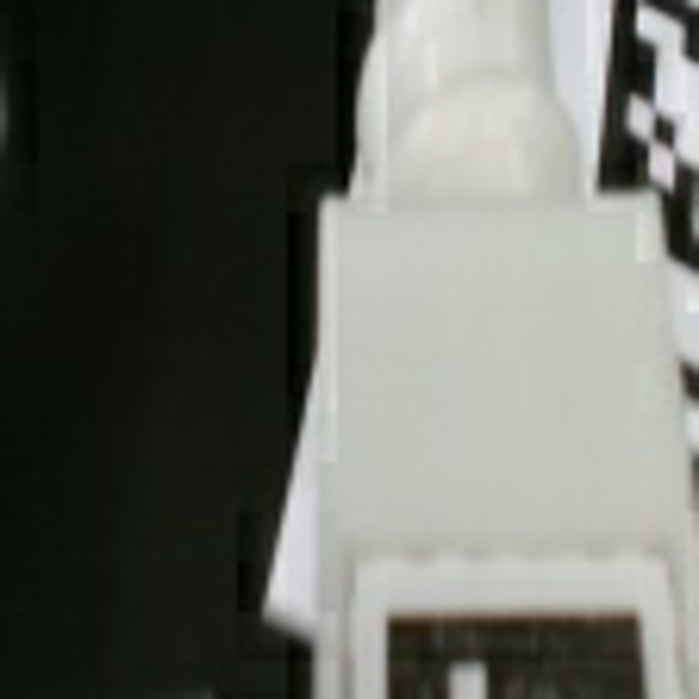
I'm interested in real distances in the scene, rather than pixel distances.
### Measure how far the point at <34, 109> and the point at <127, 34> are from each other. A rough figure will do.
2 centimetres

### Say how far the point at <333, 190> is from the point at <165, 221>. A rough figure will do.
3 centimetres

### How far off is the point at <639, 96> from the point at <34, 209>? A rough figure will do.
13 centimetres

